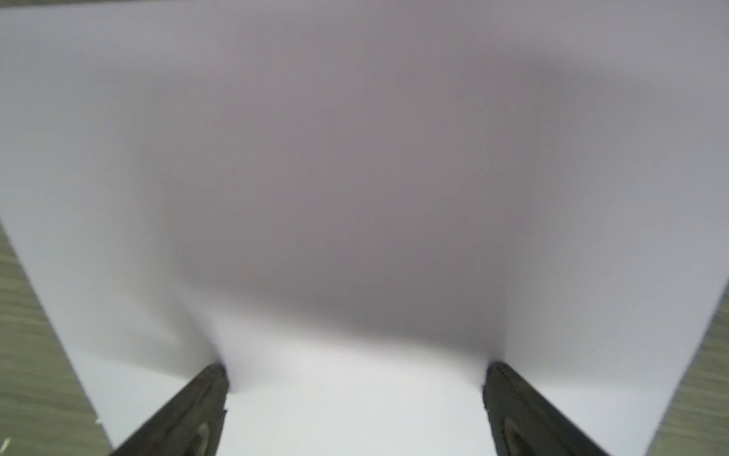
Please tell me whether the surface at 557,122 or the surface at 87,372 is farther from the camera. the surface at 87,372
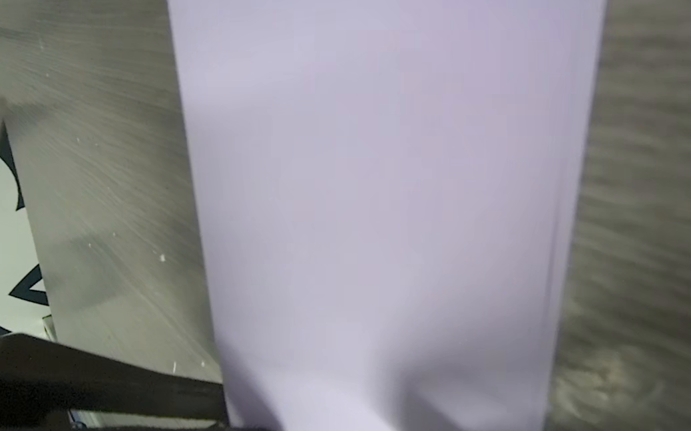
Please tell me whether the surface at 148,270 or the surface at 336,34 is farther from the camera. the surface at 148,270
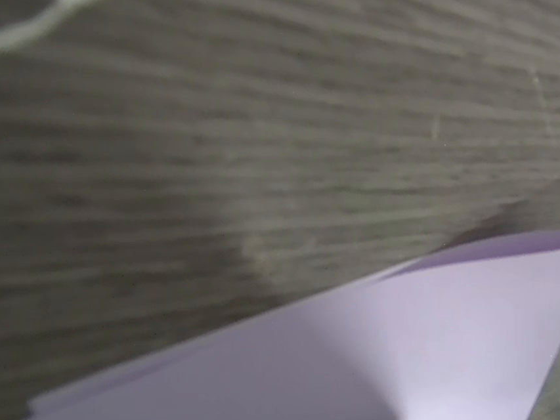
Please tell me whether the surface at 430,325 or the surface at 144,327 is farther from the camera. the surface at 430,325
